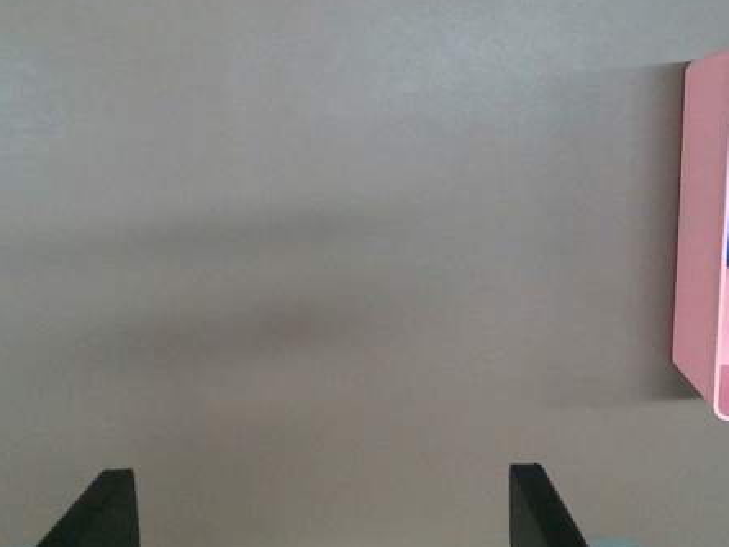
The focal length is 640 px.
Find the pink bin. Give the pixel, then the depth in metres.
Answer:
(700, 261), 0.565 metres

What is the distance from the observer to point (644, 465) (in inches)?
26.39

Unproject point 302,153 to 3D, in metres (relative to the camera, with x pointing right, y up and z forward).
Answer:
(-0.059, 0.115, 0.603)

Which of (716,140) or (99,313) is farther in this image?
(99,313)

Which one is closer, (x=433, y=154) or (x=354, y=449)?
(x=433, y=154)

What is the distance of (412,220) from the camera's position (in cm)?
61.6

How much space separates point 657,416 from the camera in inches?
25.88

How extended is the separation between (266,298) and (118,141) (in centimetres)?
20.8

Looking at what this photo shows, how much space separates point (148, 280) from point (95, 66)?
0.695 feet

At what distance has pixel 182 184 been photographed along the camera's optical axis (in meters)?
0.61

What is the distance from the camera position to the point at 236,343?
65.0 centimetres

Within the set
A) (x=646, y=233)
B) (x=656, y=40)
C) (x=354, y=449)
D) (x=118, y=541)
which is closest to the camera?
(x=118, y=541)

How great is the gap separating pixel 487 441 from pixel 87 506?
0.58 meters

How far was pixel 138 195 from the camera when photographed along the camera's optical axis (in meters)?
0.62

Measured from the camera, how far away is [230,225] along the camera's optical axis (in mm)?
621

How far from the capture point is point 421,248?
62.2 cm

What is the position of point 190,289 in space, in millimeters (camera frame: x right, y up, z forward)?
(-174, -15, 638)

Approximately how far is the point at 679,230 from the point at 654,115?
0.11 meters
